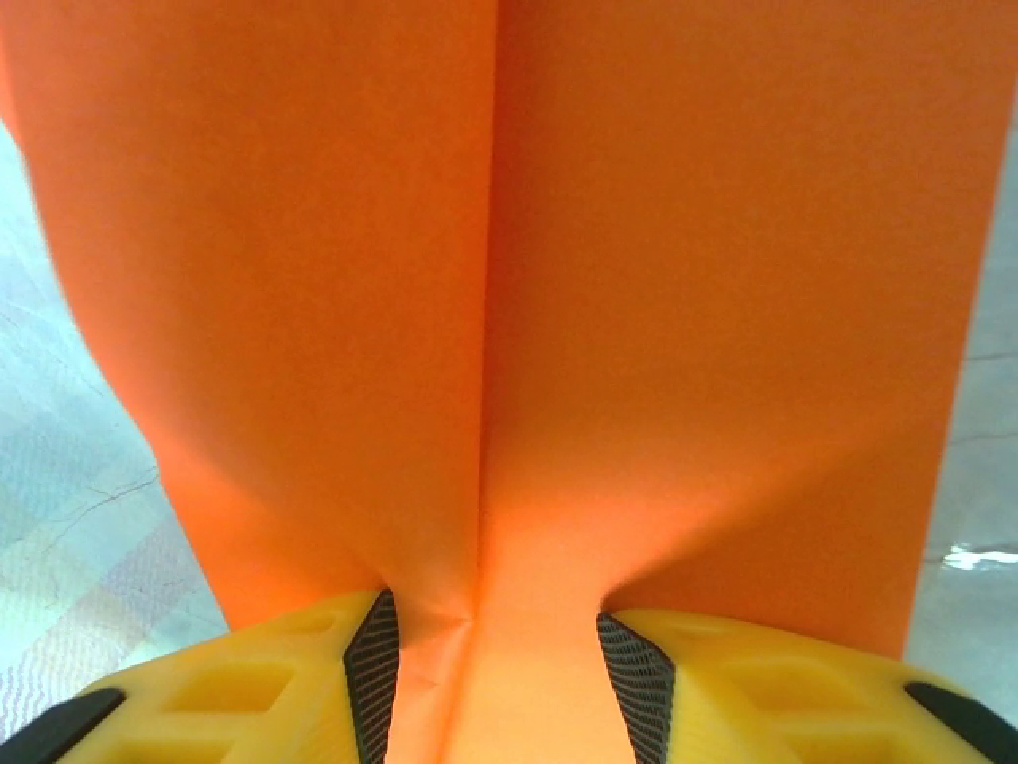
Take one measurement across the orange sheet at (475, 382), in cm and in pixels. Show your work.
Physical size: about 10.1 cm
Edge pixels: (112, 382), (953, 382)
Size in pixels = 953 - 112 = 841 px
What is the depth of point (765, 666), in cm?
7.0
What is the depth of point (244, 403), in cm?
7.9
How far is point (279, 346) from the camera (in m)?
0.07
